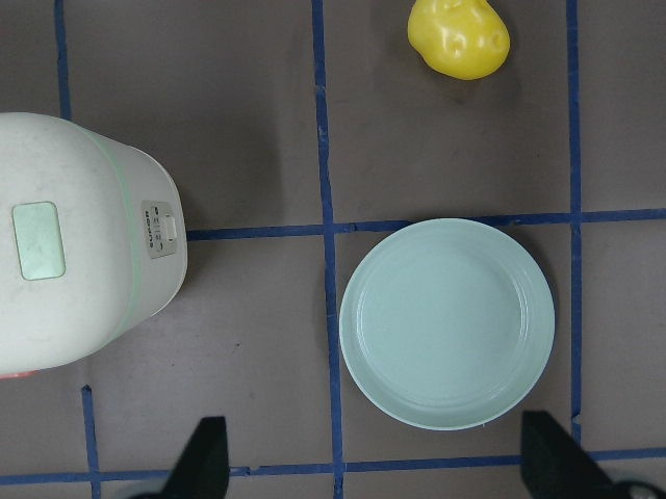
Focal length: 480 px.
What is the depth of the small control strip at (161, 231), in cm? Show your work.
Real span ≈ 4.2 cm
Edges: (157, 201), (165, 256)
Apparent span = √((165 − 157)² + (256 − 201)²) = 56 px
Depth = focal length × real span ÷ apparent span = 480 × 4.2 ÷ 56 = 36.0 cm
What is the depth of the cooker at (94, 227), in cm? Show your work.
Real span ≈ 14.5 cm
Edges: (94, 132), (94, 352)
Apparent span = 352 − 132 = 220 px
Depth = focal length × real span ÷ apparent span = 480 × 14.5 ÷ 220 = 31.6 cm
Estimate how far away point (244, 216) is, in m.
0.46
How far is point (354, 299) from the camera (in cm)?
45.0
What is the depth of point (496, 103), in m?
0.45
